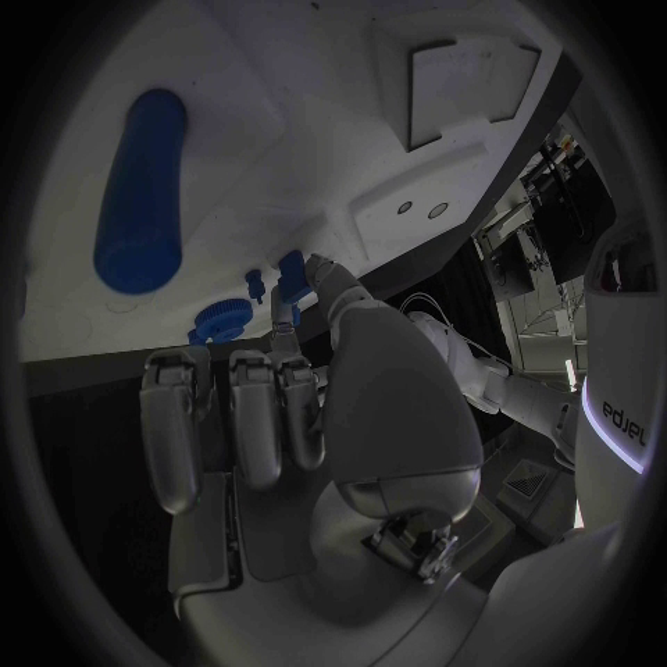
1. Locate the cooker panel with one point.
cooker panel not found
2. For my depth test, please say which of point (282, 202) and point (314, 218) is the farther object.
point (314, 218)
